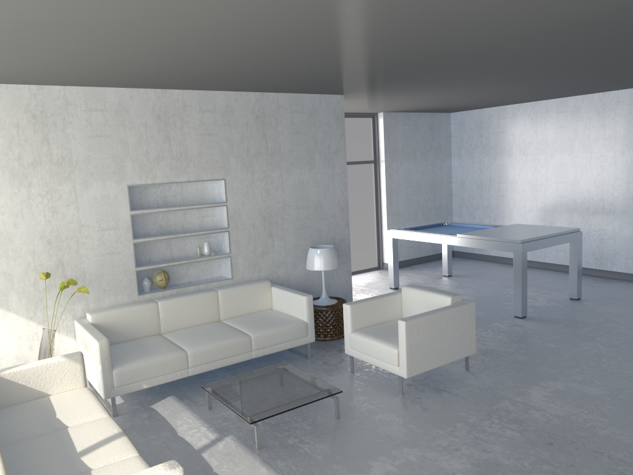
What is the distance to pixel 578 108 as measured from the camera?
297 inches

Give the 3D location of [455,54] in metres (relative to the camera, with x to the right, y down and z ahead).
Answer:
(1.00, -1.32, 3.94)

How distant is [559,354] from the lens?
481cm

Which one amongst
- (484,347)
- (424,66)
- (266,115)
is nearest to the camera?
(424,66)

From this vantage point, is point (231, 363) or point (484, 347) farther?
point (484, 347)

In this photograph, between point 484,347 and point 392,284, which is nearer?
point 484,347

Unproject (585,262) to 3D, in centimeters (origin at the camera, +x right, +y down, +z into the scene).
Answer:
(379, 35, 773)

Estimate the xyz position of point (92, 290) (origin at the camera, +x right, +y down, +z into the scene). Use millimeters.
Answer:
(-1911, 456, 4674)

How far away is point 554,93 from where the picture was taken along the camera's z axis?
7.02 m

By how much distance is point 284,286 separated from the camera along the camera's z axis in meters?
5.78

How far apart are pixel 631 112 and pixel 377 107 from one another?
3251 mm

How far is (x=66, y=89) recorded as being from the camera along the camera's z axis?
14.5 feet

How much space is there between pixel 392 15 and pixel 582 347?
11.9 ft

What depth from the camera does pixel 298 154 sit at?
18.9ft

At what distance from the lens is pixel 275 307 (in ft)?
17.7

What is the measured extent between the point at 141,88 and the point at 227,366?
257 centimetres

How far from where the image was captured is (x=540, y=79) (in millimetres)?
5601

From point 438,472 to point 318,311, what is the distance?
8.31 feet

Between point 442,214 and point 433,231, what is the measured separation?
2185 millimetres

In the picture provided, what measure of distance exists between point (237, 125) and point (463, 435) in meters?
3.43

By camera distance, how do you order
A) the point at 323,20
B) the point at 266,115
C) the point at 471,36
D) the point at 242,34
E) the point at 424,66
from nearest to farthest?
the point at 323,20 < the point at 242,34 < the point at 471,36 < the point at 424,66 < the point at 266,115

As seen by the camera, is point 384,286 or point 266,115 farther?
point 384,286

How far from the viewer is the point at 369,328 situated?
4.59 m
